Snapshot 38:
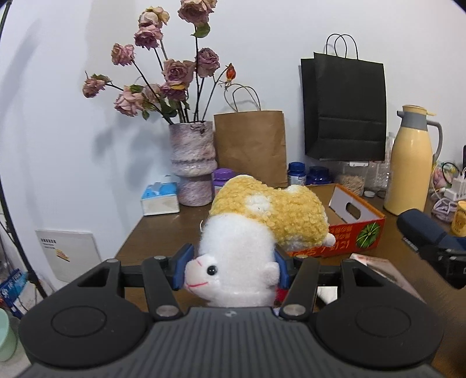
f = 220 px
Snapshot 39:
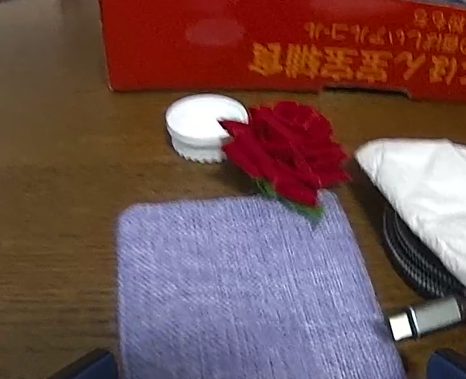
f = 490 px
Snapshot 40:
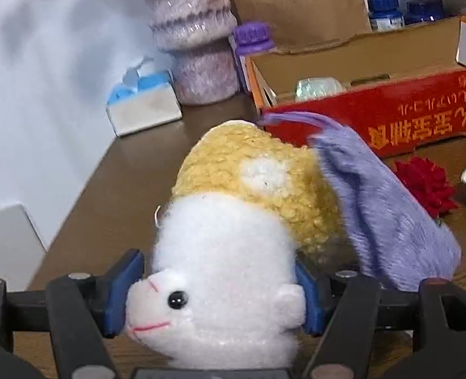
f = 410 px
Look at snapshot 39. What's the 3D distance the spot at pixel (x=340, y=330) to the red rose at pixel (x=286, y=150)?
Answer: 7.8 centimeters
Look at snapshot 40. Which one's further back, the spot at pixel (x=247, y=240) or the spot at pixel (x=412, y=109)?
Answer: The spot at pixel (x=412, y=109)
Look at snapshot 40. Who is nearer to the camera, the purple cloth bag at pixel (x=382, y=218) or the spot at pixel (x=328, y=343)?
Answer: The spot at pixel (x=328, y=343)
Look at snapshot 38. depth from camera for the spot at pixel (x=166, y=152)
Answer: 67.4 centimeters
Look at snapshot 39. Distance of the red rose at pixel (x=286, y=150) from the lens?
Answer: 19.9 centimeters
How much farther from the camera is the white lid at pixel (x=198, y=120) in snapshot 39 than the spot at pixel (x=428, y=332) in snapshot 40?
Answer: 16.6 centimeters
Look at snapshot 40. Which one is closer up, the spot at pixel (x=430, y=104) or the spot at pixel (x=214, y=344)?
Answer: The spot at pixel (x=214, y=344)
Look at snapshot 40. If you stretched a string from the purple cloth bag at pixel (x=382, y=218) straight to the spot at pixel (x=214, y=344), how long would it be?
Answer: 7.3 centimeters
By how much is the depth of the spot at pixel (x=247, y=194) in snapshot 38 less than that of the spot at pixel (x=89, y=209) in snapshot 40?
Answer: 25.1 centimeters
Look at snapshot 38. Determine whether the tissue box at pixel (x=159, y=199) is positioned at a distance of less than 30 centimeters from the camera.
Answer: No
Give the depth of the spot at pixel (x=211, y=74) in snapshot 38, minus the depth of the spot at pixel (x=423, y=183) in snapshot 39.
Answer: 25.9 centimeters
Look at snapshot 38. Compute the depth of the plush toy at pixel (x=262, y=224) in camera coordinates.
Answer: 13.9 centimeters
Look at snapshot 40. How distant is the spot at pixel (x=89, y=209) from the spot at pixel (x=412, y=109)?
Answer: 32.1 centimeters
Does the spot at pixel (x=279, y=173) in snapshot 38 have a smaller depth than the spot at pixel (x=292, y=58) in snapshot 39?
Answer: No
